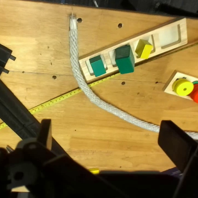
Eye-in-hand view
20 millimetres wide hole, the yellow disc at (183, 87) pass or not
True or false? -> false
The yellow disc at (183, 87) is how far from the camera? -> Somewhere near 0.449 metres.
